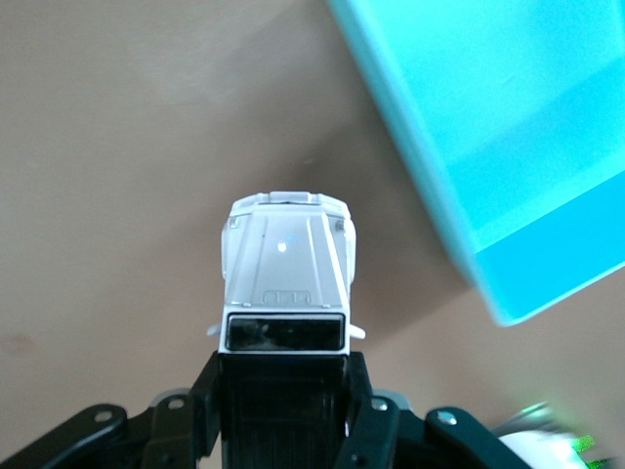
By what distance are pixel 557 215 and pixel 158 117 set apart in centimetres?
40.0

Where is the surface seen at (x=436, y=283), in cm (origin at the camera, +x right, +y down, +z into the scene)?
(13.4, 5.3, 41.8)

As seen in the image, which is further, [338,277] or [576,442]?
[576,442]

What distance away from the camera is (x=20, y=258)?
34.7 cm

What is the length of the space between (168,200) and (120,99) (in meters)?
0.092

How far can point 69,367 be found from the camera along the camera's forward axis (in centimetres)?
40.1

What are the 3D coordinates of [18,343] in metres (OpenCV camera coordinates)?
(-0.303, 0.110, 0.382)

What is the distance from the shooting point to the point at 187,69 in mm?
305

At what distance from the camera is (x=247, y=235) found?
138 millimetres

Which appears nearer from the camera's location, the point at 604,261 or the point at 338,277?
the point at 338,277

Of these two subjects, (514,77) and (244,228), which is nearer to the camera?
(244,228)

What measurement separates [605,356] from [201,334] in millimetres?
522

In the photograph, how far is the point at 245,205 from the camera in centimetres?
14.9

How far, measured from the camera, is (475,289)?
1.406ft

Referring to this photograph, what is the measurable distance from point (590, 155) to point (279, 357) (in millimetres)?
404

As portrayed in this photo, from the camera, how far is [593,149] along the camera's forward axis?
37.7 cm

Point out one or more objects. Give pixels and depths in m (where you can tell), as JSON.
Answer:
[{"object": "jeep toy", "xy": [284, 274], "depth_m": 0.135}, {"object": "teal bin", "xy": [410, 148]}]

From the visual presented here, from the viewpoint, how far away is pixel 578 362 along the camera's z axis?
498mm
